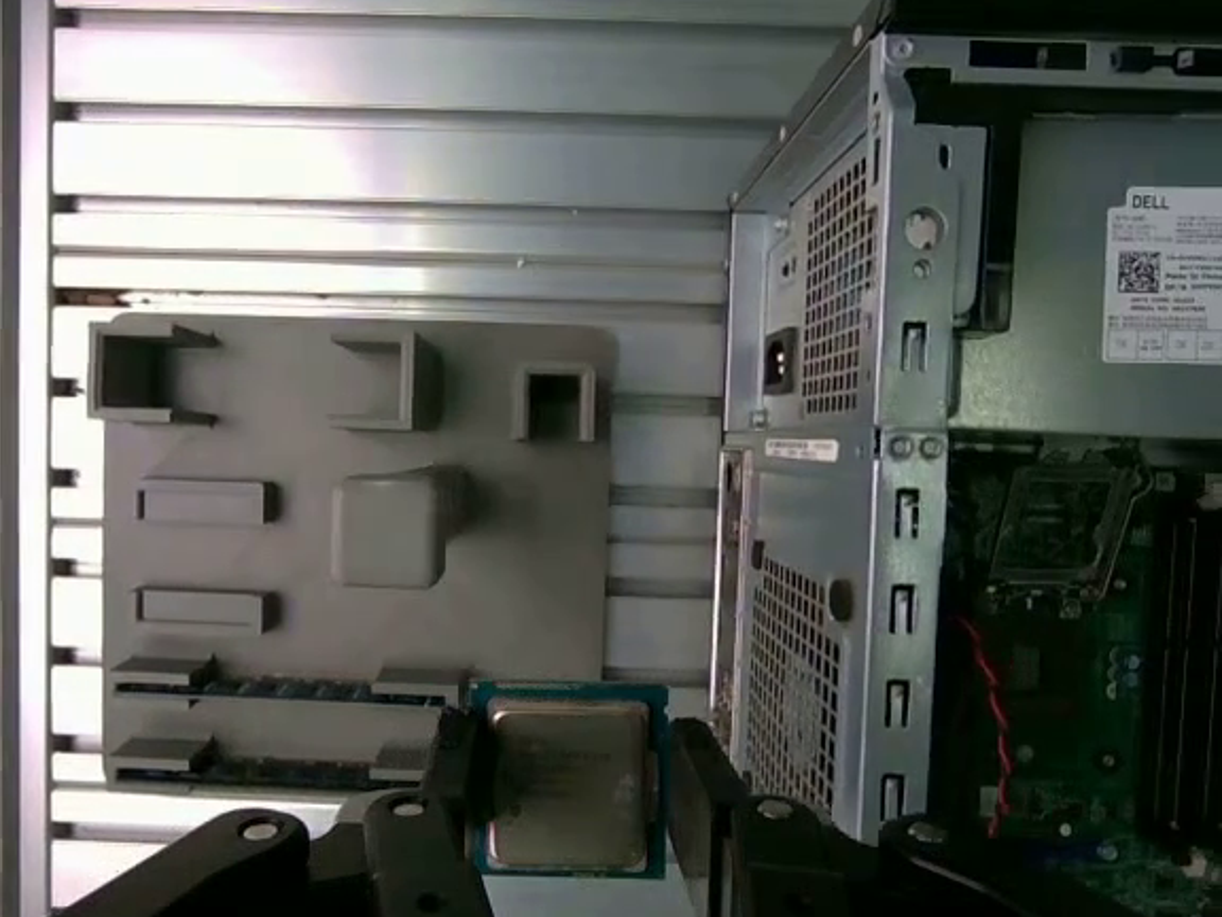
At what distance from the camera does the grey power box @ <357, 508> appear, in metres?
Its depth is about 0.220 m.
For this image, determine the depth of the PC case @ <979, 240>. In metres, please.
That's 0.190 m.
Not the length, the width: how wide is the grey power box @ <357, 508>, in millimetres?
Looks like 217 mm.
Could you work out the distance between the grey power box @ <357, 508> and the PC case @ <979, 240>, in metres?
Straight line: 0.163 m.
